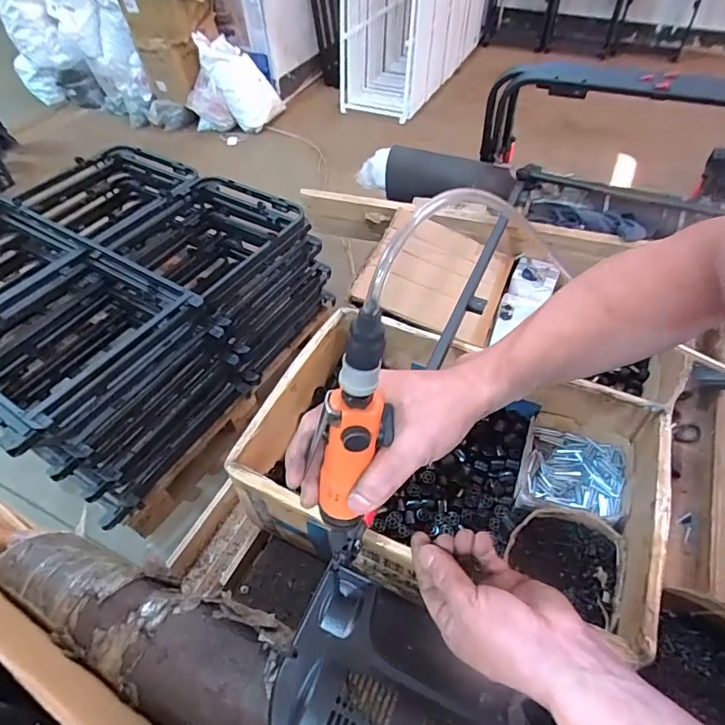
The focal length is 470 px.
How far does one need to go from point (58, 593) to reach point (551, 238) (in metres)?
0.958

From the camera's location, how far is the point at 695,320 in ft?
1.264

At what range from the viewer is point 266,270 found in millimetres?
1586

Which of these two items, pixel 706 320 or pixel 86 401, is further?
pixel 86 401

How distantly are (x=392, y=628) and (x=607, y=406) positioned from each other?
0.447m

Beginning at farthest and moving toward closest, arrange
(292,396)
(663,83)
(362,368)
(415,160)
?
(415,160) > (663,83) > (292,396) > (362,368)

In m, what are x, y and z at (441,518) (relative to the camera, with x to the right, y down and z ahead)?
(0.121, 0.236, 0.718)

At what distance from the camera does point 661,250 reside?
1.284 ft

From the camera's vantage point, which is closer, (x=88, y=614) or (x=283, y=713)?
(x=283, y=713)

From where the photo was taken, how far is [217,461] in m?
1.569

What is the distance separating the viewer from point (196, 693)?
446mm

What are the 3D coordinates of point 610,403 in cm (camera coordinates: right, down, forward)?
(36.8, 6.1, 70.0)

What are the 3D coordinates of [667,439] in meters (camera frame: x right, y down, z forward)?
(0.404, 0.103, 0.628)

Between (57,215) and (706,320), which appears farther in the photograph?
(57,215)

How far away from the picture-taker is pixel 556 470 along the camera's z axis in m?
0.748

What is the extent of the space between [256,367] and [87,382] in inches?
23.95

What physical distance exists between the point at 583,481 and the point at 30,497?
164.1 cm

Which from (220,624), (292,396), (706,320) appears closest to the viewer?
(706,320)

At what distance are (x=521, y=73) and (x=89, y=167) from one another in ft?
5.799

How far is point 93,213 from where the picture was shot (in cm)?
207.3

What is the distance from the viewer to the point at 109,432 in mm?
1205

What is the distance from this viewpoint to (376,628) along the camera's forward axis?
2.157 ft

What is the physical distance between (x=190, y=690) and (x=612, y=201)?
3.354 ft
